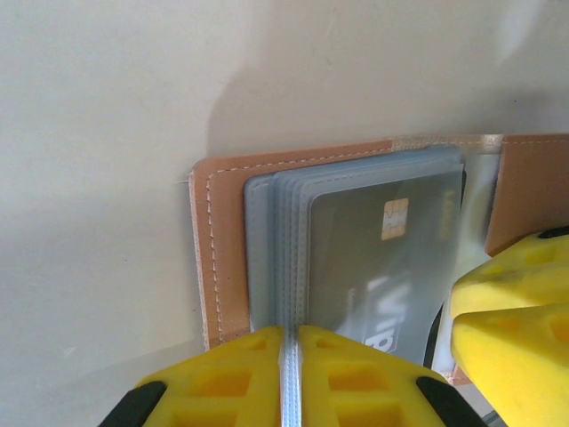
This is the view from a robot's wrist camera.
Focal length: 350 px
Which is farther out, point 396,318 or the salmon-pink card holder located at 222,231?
It would be point 396,318.
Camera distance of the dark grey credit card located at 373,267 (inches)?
Maybe 3.9 inches.
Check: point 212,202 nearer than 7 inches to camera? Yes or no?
yes
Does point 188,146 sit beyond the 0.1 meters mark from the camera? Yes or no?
no
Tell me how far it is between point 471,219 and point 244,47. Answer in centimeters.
About 9.5 centimeters, straight-line.
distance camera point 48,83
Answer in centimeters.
6.2 centimeters, roughly.
